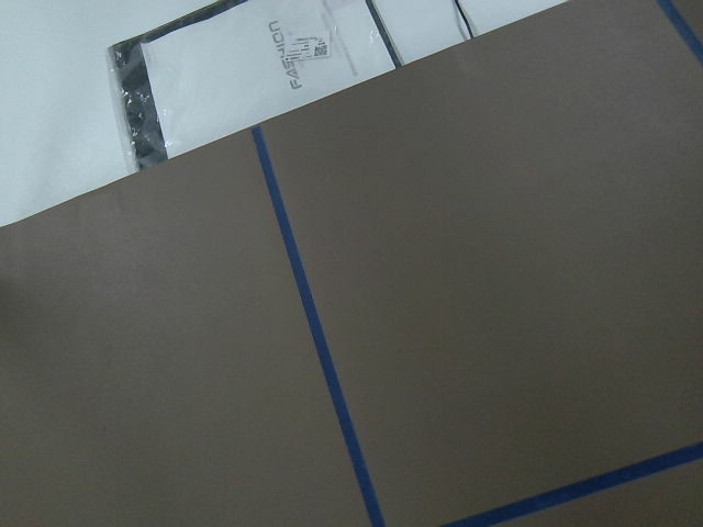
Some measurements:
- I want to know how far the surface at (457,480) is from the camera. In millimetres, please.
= 383
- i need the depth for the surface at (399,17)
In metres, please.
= 0.568
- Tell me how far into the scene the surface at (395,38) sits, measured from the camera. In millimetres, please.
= 559
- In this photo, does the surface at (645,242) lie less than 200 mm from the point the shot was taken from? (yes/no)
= No
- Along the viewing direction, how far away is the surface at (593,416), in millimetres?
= 377
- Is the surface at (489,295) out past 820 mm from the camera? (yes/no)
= No
